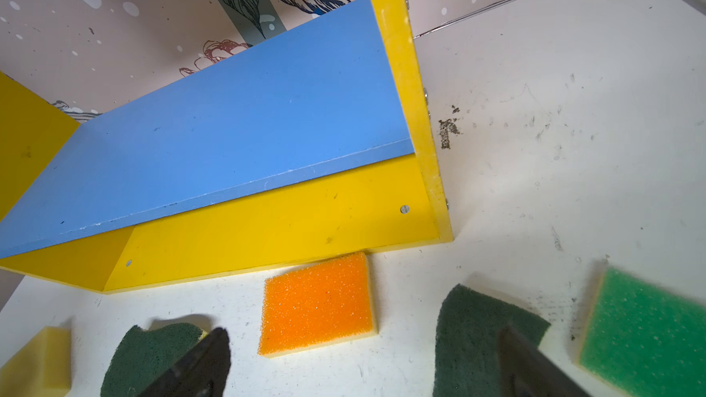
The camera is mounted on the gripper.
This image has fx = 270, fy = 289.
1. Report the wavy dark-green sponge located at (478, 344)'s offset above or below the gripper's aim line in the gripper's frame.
down 3.7 inches
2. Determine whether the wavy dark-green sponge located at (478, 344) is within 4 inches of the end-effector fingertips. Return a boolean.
false
